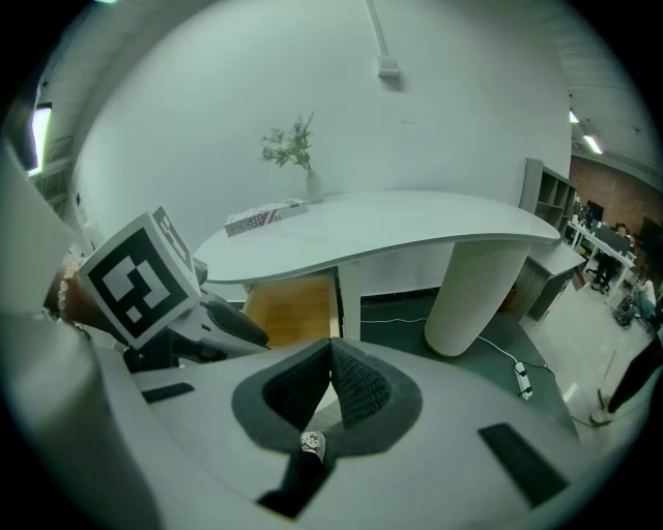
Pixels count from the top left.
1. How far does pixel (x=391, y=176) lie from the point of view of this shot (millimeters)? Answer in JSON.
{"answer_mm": 639}
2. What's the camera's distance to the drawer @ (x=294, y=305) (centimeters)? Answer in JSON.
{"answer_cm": 44.4}
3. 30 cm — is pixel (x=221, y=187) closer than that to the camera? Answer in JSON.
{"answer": false}
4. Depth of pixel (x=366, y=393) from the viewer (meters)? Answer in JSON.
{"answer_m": 0.066}
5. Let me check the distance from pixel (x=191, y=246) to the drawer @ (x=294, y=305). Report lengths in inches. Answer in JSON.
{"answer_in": 37.2}
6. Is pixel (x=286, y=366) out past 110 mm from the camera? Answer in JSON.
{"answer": false}
